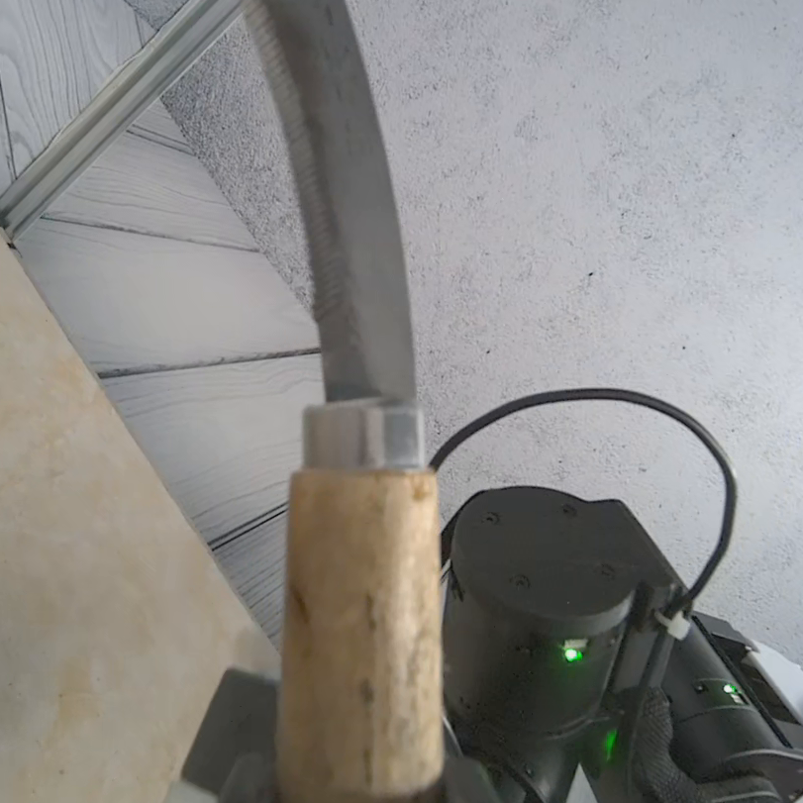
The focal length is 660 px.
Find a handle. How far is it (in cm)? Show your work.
Location: (356, 730)
Edge pixels: (279, 712), (442, 712)
Size in pixels = 442 - 279 = 163 px
Physical size ≈ 1.8 cm
Distance = focal length × physical size / size in pixels = 660 × 1.8 / 163 = 7.3 cm
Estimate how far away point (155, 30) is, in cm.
69.6
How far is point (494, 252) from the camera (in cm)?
66.5
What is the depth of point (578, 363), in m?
0.656
